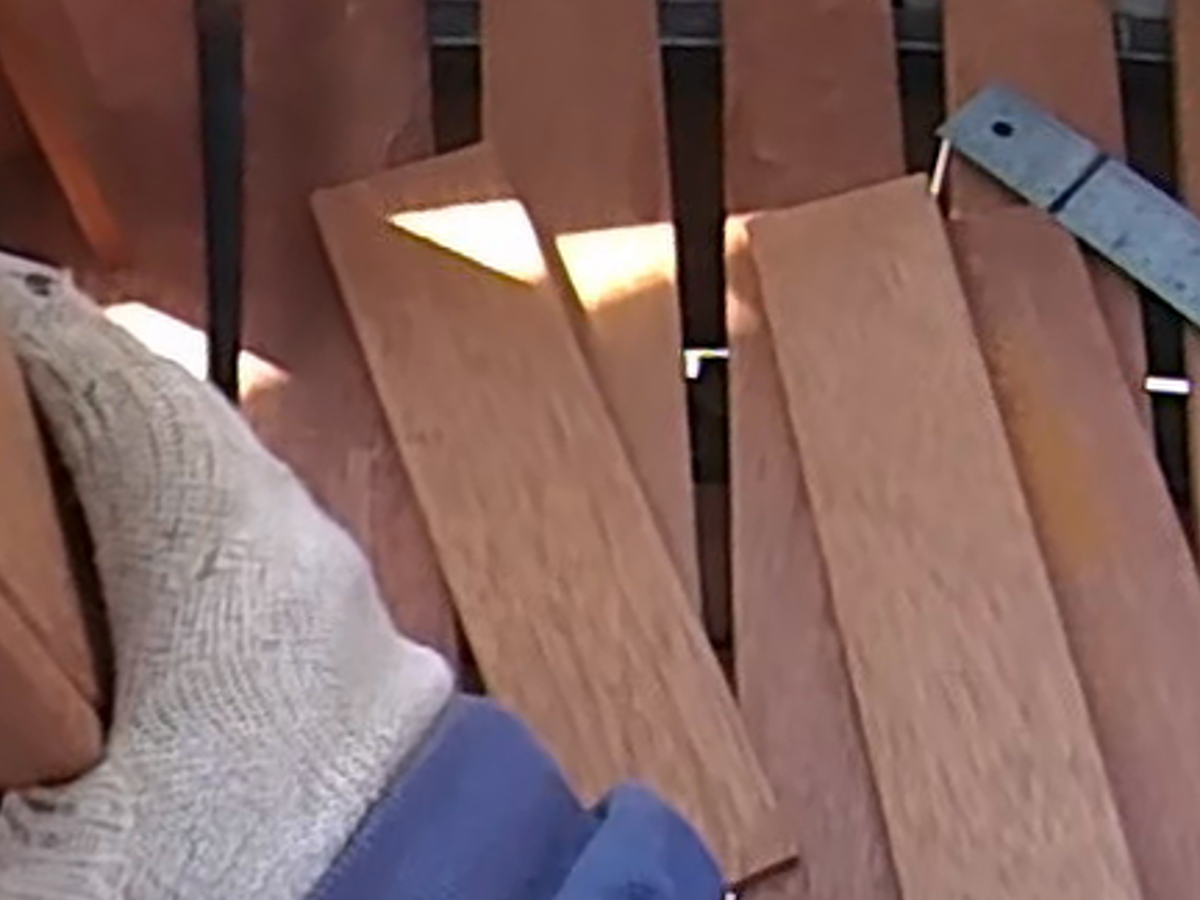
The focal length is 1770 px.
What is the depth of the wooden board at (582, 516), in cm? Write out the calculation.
Opposite edges: (446, 153), (740, 880)
Real span ≈ 24.1 cm
Span in the image = √((740 − 446)² + (880 − 153)²) = 784 px
Depth = focal length × real span ÷ span in the image = 1770 × 24.1 ÷ 784 = 54.4 cm
